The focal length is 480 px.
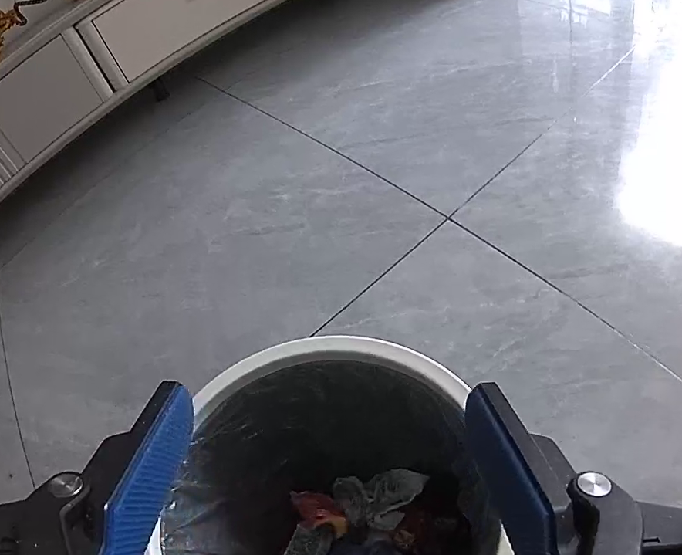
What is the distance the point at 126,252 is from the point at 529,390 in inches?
30.42

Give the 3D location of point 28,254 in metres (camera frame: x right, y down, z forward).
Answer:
(-0.779, -0.055, 1.000)

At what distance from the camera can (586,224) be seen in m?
0.647

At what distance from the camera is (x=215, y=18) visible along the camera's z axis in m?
1.140

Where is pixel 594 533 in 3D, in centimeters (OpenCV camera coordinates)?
(4.2, 4.2, 6.2)

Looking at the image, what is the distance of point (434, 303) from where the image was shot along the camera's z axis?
0.640 m

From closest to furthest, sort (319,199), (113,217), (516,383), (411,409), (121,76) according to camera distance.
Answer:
(411,409)
(516,383)
(319,199)
(113,217)
(121,76)

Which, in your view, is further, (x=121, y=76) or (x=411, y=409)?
(x=121, y=76)

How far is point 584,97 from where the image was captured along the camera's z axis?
817 millimetres

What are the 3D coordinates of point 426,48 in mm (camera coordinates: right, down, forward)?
(212, -560, 1057)

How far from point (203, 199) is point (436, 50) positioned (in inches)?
25.69

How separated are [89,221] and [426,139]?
2.519ft

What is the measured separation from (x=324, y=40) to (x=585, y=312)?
1025 mm

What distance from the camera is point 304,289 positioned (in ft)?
2.345

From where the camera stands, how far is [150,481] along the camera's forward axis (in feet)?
0.281

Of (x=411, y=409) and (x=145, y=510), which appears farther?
(x=411, y=409)

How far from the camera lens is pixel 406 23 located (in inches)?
46.03

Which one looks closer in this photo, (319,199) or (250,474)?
(250,474)

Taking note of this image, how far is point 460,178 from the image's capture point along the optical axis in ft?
2.520

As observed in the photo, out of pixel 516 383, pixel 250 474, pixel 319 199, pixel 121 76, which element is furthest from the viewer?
pixel 121 76

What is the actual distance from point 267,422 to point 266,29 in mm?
1370

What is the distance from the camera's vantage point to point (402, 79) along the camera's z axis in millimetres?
993

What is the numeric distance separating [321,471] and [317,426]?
0.074 m
